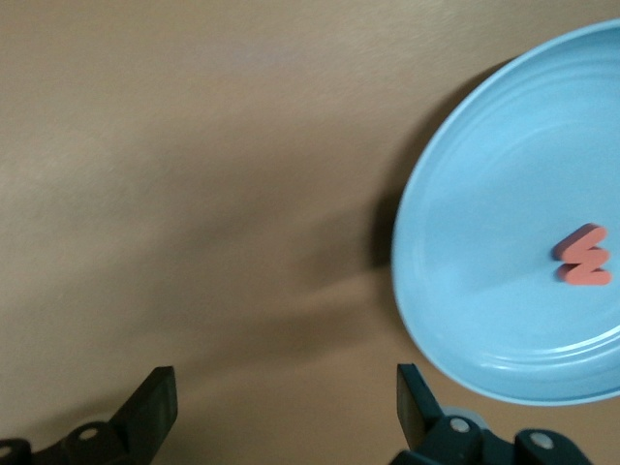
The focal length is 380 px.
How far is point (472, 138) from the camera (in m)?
0.183
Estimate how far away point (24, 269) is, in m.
0.213
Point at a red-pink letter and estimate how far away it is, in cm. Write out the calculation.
Position in the image: (584, 256)
Edge pixels: (578, 228), (583, 284)
Span in the image = sqrt((583 - 578)^2 + (284 - 228)^2) = 56 px
Actual span: about 3.1 cm
Depth = focal length * actual span / span in the image = 380 * 3.1 / 56 = 21.0 cm
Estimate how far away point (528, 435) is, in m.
0.098
